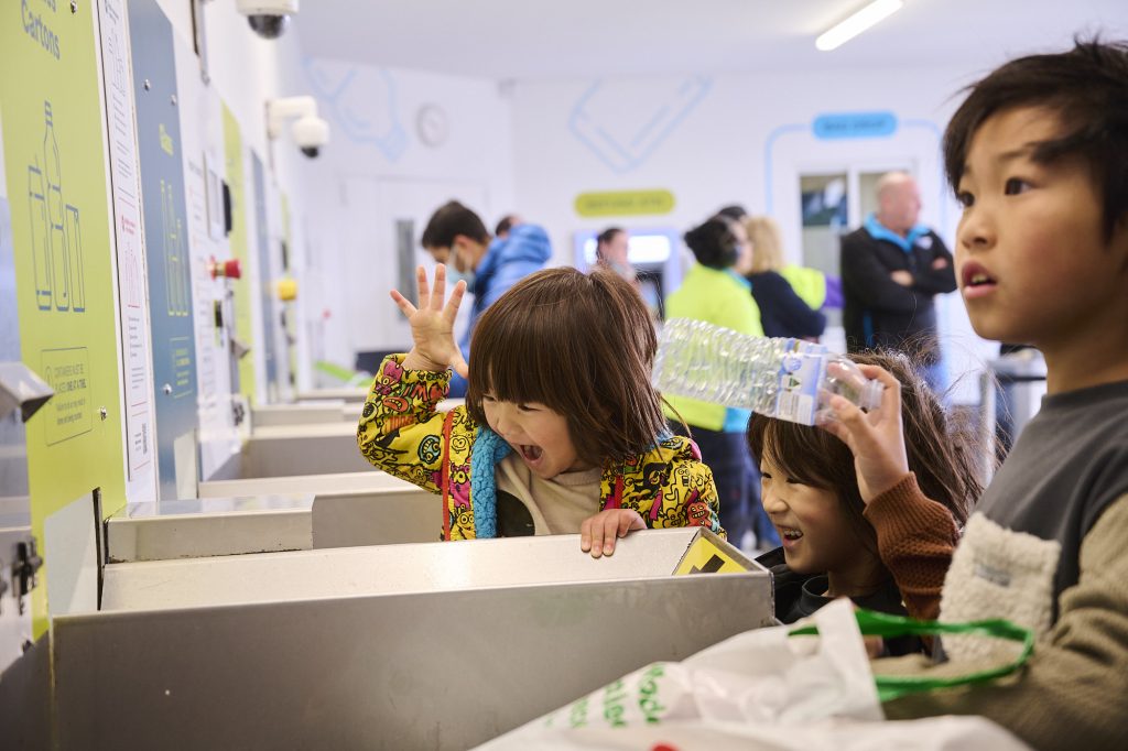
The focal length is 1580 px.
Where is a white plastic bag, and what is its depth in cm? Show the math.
Location: (740, 682)
Opposite edges: (486, 746), (868, 661)
Apparent size = √((868 − 486)² + (746 − 661)²) = 391 px
True size ≈ 26.3 cm
Depth = focal length × true size / apparent size = 1580 × 26.3 / 391 = 106.3 cm
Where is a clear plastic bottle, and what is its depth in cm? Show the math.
Location: (757, 372)
Opposite edges: (658, 355), (879, 392)
Apparent size = √((879 − 658)² + (392 − 355)²) = 224 px
True size ≈ 20.3 cm
Depth = focal length × true size / apparent size = 1580 × 20.3 / 224 = 143.2 cm
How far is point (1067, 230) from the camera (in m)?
1.096
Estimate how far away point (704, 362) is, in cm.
154.9
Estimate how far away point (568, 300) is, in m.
1.637
